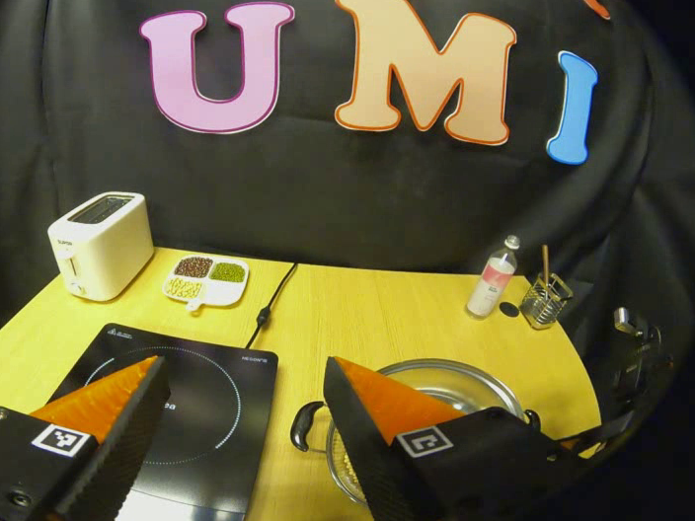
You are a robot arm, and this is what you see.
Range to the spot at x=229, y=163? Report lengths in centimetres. Around 54.3 cm.
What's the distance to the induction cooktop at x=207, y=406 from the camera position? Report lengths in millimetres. That's 304 mm.
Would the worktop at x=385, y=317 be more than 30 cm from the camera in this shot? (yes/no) yes
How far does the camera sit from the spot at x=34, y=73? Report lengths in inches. Approximately 12.0 in.
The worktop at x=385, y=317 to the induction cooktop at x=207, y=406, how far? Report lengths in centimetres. 36.0 cm or so.
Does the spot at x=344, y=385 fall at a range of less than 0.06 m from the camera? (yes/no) no
